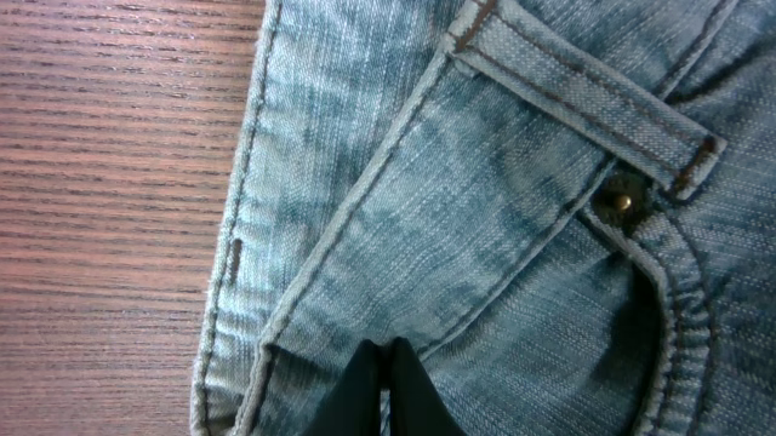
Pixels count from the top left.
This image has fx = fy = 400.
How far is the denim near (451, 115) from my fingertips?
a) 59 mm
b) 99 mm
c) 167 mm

a

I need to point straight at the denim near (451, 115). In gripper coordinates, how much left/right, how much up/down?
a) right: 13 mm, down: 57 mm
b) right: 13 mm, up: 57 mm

b

